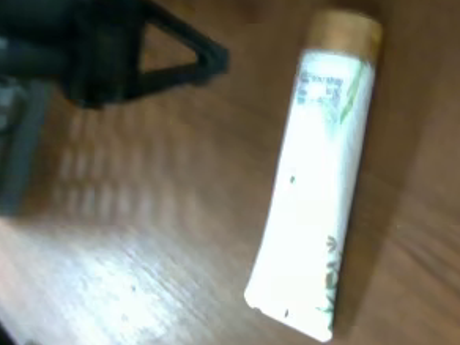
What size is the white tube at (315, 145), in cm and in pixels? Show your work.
Physical size ≈ 20.9 cm
Endpoints: (286, 324), (337, 11)
Size in pixels = √((337 - 286)² + (324 - 11)²) = 317 px
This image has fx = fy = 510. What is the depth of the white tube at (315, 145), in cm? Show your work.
Distance from the camera = focal length × physical size / size in pixels = 510 × 20.9 / 317 = 33.6 cm
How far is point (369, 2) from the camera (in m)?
0.360
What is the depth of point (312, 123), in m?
0.334
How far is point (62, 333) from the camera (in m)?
0.508
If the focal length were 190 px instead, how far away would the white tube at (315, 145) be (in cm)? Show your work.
Distance from the camera = focal length × physical size / size in pixels = 190 × 20.9 / 317 = 12.5 cm
